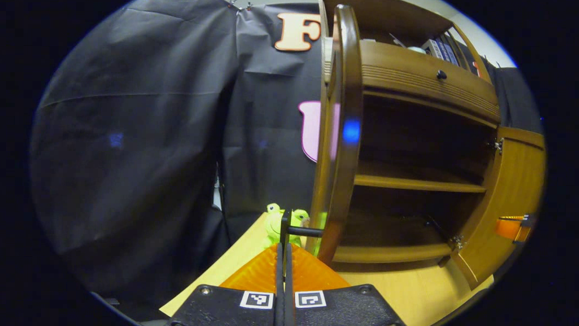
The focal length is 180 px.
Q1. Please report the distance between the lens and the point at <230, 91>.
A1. 599 mm

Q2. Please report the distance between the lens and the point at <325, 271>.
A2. 87 mm

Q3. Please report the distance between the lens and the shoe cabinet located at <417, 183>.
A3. 351 mm

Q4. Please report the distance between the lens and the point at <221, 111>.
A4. 575 mm

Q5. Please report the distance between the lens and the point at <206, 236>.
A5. 638 mm

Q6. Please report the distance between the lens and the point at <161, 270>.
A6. 382 mm

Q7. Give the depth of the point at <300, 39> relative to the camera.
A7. 648 mm

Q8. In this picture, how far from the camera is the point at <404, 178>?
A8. 396 mm

